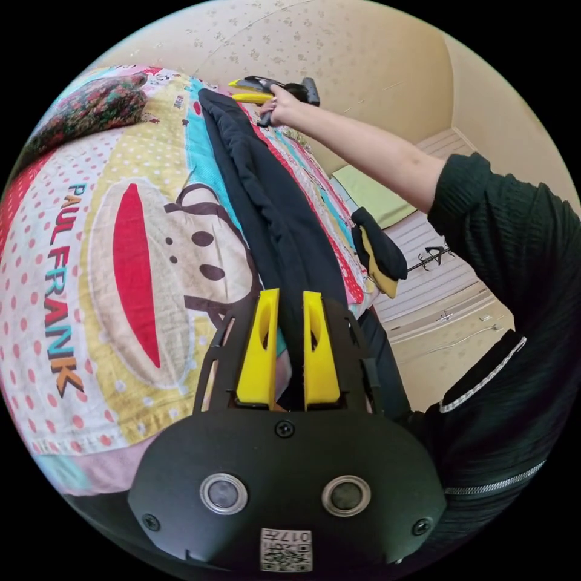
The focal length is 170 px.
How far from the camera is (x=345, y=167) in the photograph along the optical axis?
1985 millimetres

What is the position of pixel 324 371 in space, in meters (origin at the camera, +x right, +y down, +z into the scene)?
(0.014, 0.033, 0.071)

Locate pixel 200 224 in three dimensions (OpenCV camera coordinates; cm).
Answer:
(-10.7, -8.4, 17.0)

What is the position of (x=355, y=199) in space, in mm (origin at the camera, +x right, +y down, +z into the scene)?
(855, -1327, 2020)

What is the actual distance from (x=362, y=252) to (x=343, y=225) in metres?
0.193

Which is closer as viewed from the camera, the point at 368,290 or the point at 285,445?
the point at 285,445

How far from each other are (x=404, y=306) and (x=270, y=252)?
2951 mm

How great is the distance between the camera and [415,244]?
215.6 cm

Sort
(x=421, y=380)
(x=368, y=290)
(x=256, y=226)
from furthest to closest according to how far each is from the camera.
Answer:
(x=421, y=380) → (x=368, y=290) → (x=256, y=226)

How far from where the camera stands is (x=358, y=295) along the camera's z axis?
470mm

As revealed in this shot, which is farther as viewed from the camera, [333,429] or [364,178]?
[364,178]

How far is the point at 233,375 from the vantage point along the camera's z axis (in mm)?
67

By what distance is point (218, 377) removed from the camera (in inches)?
2.58

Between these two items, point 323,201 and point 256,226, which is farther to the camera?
point 323,201

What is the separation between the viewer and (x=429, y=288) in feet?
7.038

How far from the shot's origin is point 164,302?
0.373 feet

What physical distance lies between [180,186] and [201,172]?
0.234 ft

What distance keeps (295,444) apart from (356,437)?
0.020 meters

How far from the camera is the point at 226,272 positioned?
0.575 feet

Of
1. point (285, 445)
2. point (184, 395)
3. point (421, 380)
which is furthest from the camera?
point (421, 380)

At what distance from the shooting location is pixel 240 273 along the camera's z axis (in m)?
0.187

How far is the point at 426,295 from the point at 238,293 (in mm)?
2954

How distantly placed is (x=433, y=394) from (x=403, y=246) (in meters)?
2.242
